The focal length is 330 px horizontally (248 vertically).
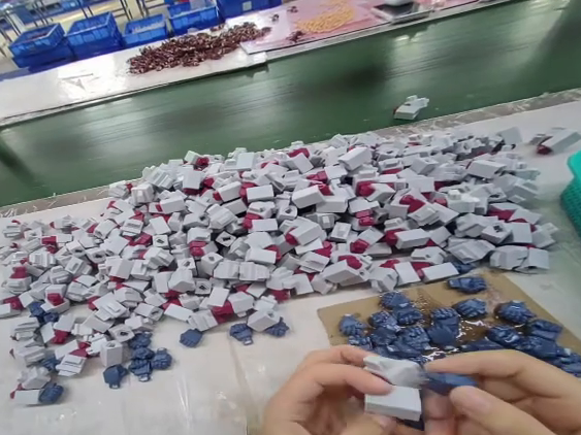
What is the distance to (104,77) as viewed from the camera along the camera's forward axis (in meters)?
0.847

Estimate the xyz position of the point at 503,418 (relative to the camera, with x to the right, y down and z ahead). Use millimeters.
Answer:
(88, 112, 147)

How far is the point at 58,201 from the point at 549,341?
560 millimetres

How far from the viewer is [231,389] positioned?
231mm

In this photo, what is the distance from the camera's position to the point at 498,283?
0.317 meters

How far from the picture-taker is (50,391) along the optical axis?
8.04 inches

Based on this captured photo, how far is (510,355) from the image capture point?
17.4 centimetres

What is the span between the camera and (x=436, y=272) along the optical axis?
1.015ft

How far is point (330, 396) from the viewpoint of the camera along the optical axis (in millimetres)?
196

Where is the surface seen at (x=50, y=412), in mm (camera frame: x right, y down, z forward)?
(-197, 216, 202)

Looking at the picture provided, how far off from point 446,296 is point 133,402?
28.7 cm

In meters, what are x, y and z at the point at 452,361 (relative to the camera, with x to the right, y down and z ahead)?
(0.078, 0.095, 0.173)

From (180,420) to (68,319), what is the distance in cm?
15.9

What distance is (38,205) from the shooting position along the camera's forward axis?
42.5 centimetres

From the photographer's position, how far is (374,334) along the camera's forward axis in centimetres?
26.3
